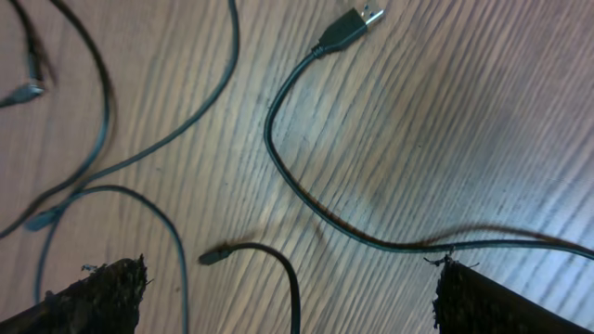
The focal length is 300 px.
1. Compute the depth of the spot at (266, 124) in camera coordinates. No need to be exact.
Around 212 mm.
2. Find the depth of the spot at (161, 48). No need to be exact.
I'd say 223 mm.
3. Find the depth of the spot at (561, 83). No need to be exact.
172 mm or so.
